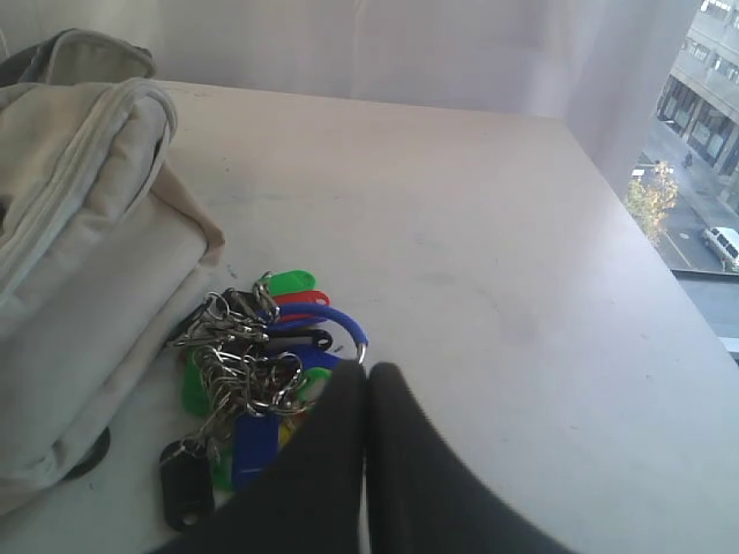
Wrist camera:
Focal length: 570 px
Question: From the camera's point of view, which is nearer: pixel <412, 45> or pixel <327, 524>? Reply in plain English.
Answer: Pixel <327, 524> is closer to the camera.

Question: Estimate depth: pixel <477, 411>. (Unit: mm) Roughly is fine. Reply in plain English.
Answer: Close to 323 mm.

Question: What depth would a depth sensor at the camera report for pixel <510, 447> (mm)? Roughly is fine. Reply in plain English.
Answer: That's 306 mm.

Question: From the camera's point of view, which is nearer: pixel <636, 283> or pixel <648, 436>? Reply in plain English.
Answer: That's pixel <648, 436>.

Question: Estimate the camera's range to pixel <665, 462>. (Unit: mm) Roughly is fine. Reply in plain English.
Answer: Pixel <665, 462> sits about 308 mm away.

